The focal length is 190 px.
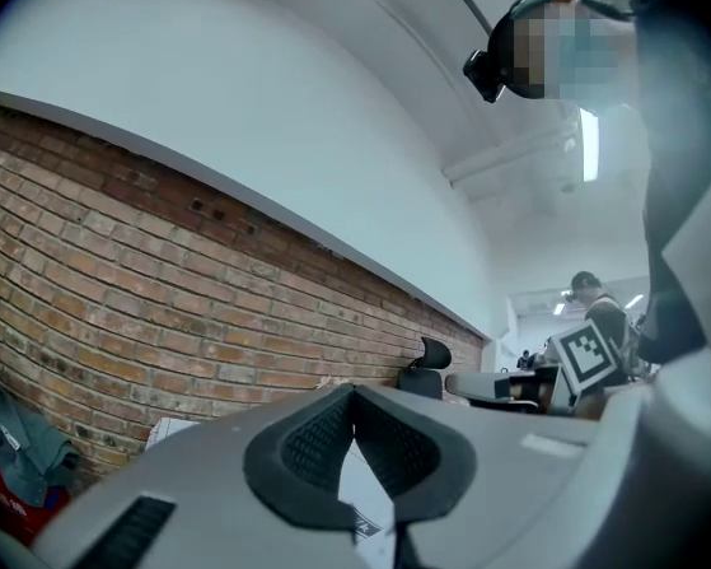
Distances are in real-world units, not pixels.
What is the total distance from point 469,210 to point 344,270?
2.20 metres

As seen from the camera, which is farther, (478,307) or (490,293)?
(490,293)

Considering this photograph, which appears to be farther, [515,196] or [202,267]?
[515,196]

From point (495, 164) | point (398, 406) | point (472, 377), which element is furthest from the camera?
point (495, 164)

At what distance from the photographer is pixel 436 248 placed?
4.086 ft

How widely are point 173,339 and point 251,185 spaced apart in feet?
1.62

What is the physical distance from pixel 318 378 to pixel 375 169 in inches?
39.57

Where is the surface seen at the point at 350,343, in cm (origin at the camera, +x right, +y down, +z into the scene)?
(-2.1, 25.9, 82.5)

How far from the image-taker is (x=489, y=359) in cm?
228.2

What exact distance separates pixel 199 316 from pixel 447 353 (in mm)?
1217

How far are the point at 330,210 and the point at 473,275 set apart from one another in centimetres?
177.6

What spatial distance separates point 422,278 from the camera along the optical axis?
105.1 cm

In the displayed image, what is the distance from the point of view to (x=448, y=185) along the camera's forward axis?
1723 mm

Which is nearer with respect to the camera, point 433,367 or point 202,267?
point 202,267

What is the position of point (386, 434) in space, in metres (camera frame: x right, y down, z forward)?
(0.015, 0.071, 0.076)

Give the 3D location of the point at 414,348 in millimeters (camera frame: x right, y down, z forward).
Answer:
(374, 402, 1162)

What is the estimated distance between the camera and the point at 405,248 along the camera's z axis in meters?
0.96

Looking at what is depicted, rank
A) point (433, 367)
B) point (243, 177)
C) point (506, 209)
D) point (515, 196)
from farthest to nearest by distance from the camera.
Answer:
point (506, 209) → point (515, 196) → point (433, 367) → point (243, 177)

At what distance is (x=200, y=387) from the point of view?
420mm

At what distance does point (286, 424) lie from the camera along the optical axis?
0.06 m

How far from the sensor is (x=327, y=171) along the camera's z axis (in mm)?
678

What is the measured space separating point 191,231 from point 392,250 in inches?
31.15

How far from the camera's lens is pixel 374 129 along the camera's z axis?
0.97 m
